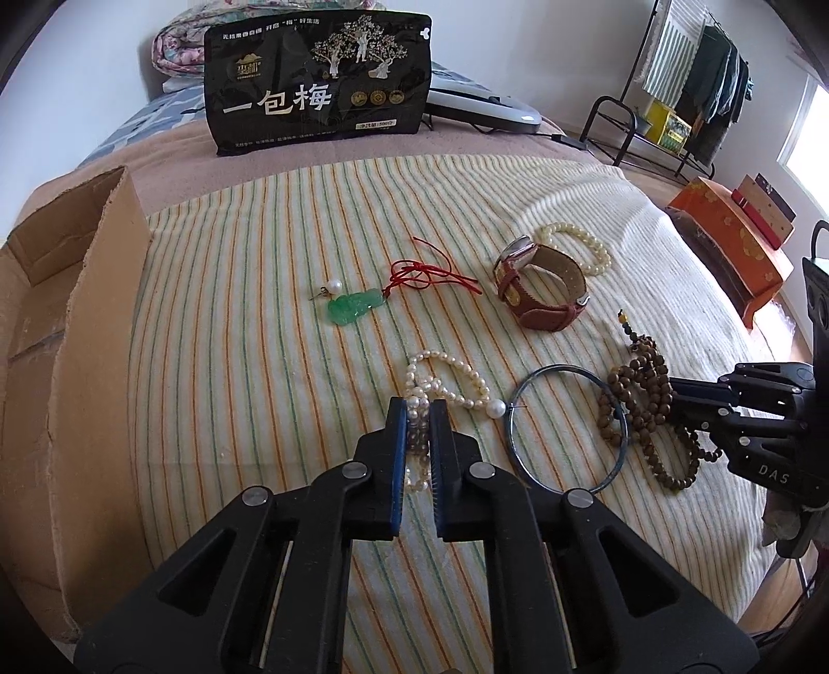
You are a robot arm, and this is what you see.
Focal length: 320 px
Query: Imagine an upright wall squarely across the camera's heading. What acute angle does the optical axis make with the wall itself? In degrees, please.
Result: ~34°
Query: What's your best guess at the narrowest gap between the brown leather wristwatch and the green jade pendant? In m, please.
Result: ~0.061 m
